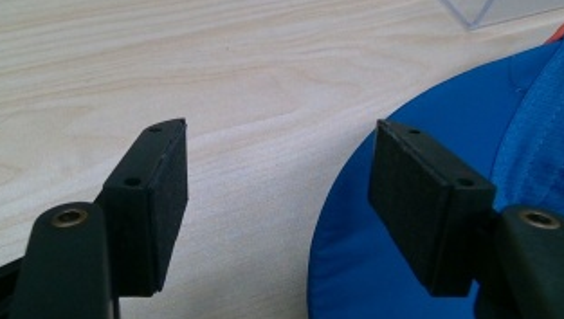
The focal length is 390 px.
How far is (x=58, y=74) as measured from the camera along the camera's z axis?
168mm

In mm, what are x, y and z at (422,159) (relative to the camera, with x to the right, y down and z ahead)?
(30, 0, 86)

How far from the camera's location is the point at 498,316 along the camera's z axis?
70mm

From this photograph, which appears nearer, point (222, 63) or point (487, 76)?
point (487, 76)

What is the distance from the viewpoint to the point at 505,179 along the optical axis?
14.0cm

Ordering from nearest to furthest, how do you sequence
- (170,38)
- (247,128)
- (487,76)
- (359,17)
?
(487,76), (247,128), (170,38), (359,17)

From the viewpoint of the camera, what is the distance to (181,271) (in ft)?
0.433

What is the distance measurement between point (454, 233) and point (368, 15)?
159 mm

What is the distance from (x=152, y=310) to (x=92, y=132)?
0.076m

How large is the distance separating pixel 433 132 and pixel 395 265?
0.042 meters

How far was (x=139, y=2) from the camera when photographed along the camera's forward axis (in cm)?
19.7

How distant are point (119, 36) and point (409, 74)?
14.1 cm

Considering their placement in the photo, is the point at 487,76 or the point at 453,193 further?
the point at 487,76

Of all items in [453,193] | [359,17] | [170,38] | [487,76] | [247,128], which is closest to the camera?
[453,193]

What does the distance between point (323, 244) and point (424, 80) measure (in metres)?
0.117

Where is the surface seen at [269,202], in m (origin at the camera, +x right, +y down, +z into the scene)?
(-0.005, 0.016, 0.149)

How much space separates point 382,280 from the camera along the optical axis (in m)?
0.112

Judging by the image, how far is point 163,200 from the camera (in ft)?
0.264

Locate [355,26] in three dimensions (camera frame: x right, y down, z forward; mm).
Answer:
(38, -69, 203)

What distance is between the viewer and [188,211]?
0.143m

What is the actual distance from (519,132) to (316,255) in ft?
0.291

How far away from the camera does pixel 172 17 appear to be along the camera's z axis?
194 mm
